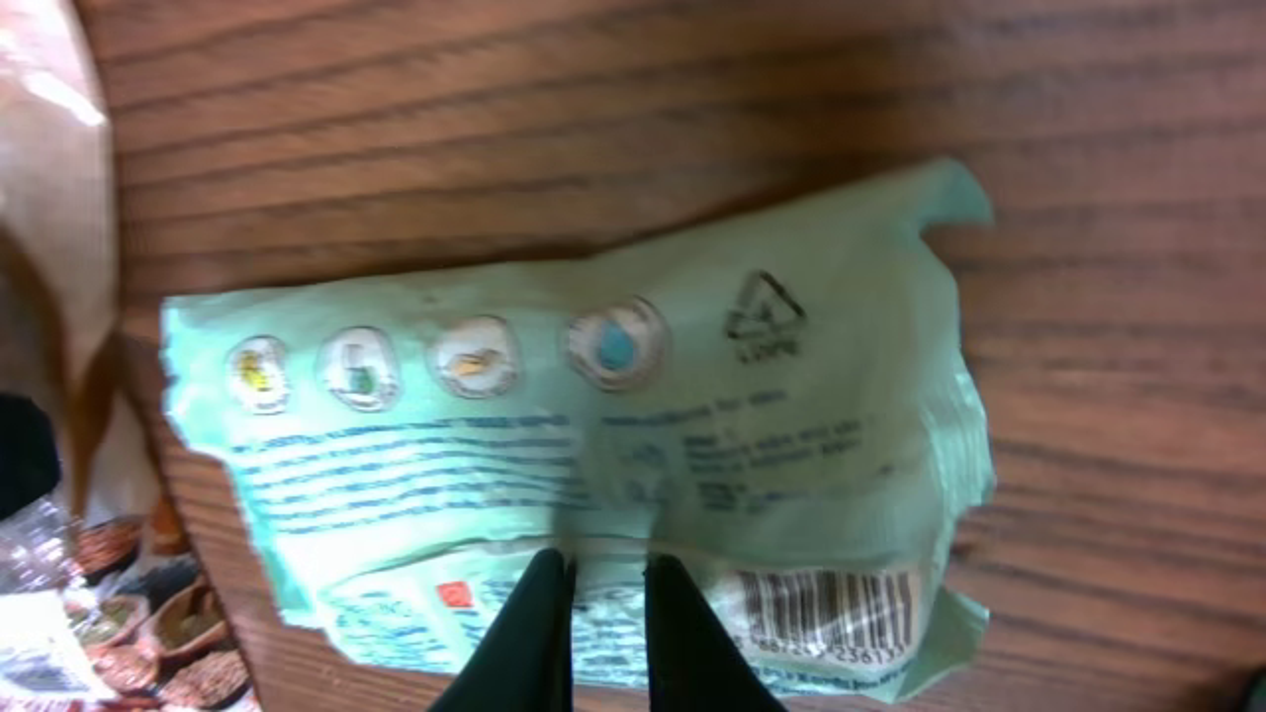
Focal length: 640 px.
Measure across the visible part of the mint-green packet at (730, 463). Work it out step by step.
True size ≈ 11.8 cm
Edge pixels: (256, 549), (986, 418)
Size in the image = √((986 - 256)² + (549 - 418)²) = 742 px
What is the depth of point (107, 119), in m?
0.115
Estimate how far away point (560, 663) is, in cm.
7.5
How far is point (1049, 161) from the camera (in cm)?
8.1
